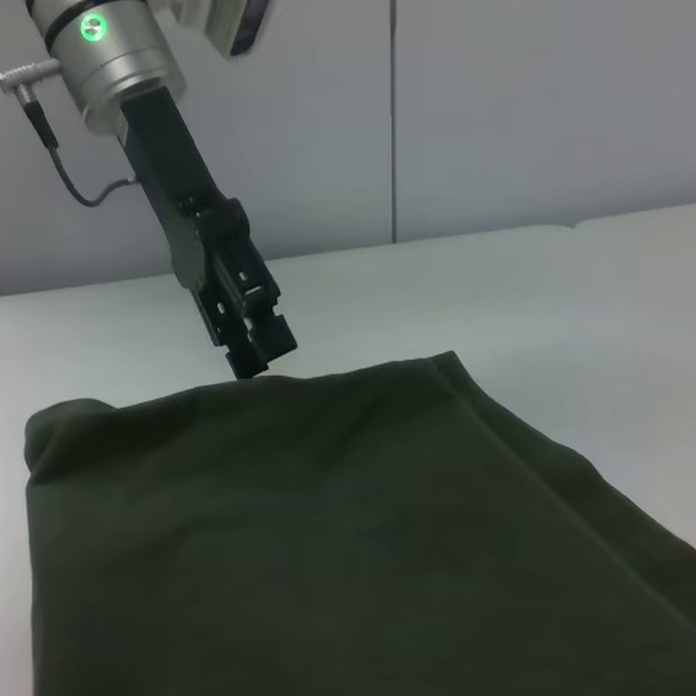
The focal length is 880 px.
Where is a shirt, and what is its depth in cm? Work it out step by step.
Location: (329, 551)
Edge pixels: (28, 524), (659, 524)
Apparent size = 659 − 28 = 631 px
Actual size ≈ 28.2 cm
Distance = focal length × actual size ÷ apparent size = 880 × 28.2 ÷ 631 = 39.3 cm
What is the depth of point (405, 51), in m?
0.759
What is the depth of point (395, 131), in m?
0.783
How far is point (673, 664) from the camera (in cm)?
30.7
